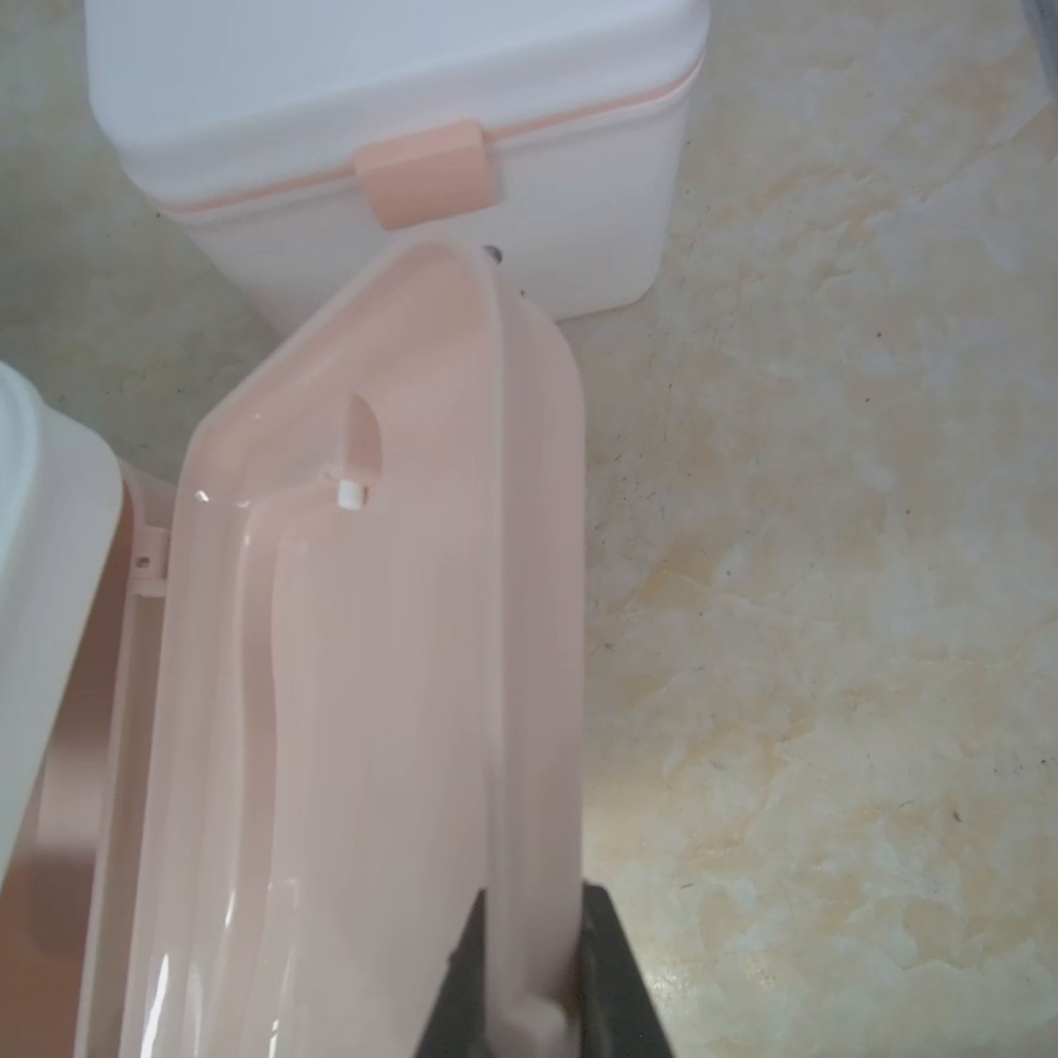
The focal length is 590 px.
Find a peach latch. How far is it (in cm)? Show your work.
Position in the image: (424, 174)
Opposite edges: (363, 192), (488, 160)
Size in pixels = sqrt((488 - 363)^2 + (192 - 160)^2) = 129 px
True size: about 4.5 cm
Distance from the camera = focal length * true size / size in pixels = 590 * 4.5 / 129 = 20.6 cm
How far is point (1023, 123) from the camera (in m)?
0.333
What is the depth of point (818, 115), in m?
0.341
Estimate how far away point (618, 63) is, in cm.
18.9
